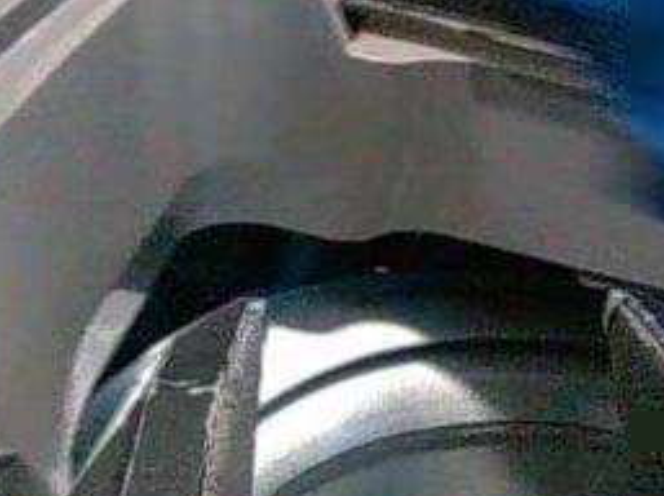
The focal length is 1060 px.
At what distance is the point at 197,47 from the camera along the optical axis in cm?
33.5

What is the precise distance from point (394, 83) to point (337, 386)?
0.127 meters

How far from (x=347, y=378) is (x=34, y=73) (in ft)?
0.700

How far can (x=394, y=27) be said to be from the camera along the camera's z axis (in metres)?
0.371

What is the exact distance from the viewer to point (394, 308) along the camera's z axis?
0.424 metres

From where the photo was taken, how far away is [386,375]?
42.5 cm

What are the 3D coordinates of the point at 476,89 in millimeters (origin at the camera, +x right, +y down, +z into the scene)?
(51, -57, 375)

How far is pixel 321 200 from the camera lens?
38.1 cm

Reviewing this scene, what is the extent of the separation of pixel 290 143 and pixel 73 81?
11.5cm

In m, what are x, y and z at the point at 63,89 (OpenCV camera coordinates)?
(-0.066, -0.039, 0.256)

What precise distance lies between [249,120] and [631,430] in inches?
10.55

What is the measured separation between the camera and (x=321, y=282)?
42.3cm

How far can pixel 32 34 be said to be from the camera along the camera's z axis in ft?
0.862

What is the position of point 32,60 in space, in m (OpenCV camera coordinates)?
(-0.072, -0.045, 0.250)

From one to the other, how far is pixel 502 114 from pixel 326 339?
11.1cm

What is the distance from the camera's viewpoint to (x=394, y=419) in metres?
0.433

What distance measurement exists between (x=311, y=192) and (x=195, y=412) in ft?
0.960

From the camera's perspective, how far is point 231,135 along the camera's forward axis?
1.172 feet
